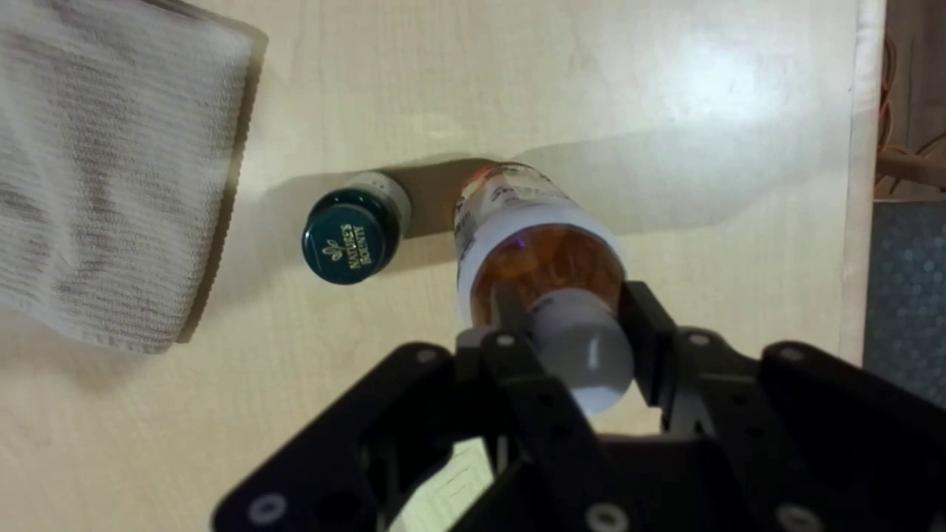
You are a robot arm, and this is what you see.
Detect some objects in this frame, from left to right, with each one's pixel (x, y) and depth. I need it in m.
1. beige cloth towel: [118, 118], 0.335 m
2. green capped bottle: [355, 230], 0.263 m

